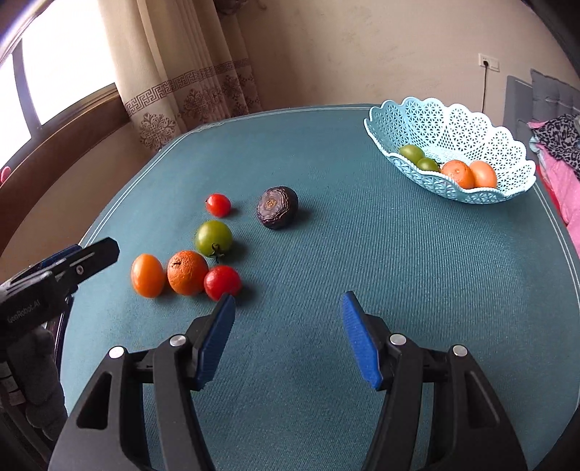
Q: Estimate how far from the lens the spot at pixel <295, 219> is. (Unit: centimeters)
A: 21.9 cm
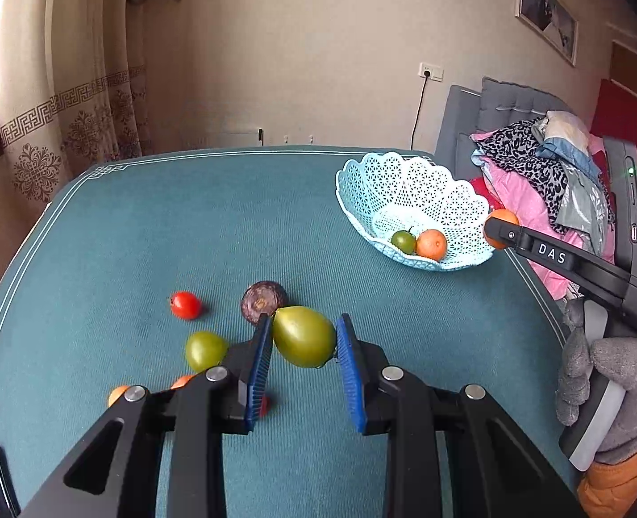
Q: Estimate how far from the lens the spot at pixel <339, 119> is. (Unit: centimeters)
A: 139.1 cm
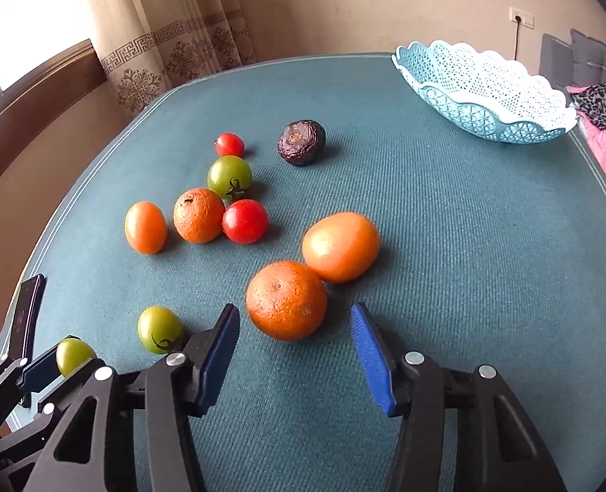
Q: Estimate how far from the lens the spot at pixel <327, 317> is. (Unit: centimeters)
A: 13.5 cm
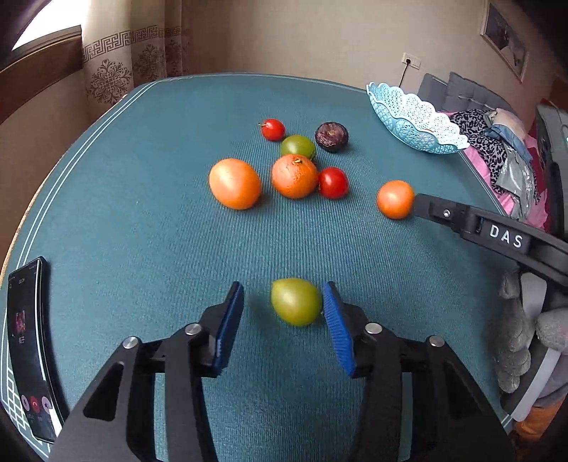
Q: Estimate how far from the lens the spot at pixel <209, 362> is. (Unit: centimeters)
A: 6.4 cm
